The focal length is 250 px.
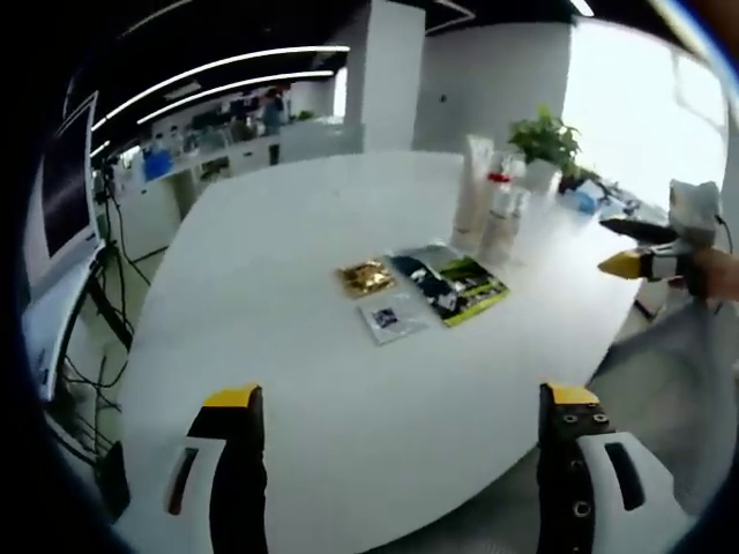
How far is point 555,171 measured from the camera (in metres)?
0.794

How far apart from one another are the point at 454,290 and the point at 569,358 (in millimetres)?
177

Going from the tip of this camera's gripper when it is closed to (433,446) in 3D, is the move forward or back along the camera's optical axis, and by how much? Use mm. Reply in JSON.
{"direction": "forward", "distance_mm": 42}

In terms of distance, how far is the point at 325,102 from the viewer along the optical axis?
444.2 centimetres

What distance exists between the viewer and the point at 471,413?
0.619 ft

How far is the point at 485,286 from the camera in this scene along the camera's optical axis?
31.9 cm

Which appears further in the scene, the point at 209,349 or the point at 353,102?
the point at 353,102

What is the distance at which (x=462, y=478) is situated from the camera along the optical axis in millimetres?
142

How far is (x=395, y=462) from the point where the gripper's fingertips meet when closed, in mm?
94

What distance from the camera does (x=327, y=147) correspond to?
111.7 centimetres

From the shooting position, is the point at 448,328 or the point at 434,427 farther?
the point at 448,328

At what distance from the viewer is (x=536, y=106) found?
1680mm

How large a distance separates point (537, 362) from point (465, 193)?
0.256 metres

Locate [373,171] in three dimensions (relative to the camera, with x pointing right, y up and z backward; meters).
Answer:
(-0.072, 0.383, -0.774)

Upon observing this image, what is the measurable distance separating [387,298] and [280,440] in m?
0.200

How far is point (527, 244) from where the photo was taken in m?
0.438

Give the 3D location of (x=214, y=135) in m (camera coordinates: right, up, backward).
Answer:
(-2.377, 1.951, -2.109)

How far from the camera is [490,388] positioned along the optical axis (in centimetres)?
20.9

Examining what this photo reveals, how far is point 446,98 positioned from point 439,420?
136.81 inches

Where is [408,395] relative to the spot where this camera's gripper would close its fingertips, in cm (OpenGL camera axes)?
(1.5, -4.9, -7.9)

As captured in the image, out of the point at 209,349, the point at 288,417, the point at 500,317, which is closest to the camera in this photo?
the point at 288,417

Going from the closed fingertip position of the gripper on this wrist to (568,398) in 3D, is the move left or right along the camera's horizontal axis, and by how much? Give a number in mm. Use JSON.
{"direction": "right", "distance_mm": 75}

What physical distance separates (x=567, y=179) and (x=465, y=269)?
936 millimetres

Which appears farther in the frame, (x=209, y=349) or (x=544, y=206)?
(x=544, y=206)

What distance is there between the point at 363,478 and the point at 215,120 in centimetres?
535.6

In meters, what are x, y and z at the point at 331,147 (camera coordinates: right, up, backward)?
(-0.331, 0.721, -1.121)

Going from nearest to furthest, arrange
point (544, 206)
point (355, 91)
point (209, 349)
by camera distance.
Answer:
1. point (209, 349)
2. point (544, 206)
3. point (355, 91)
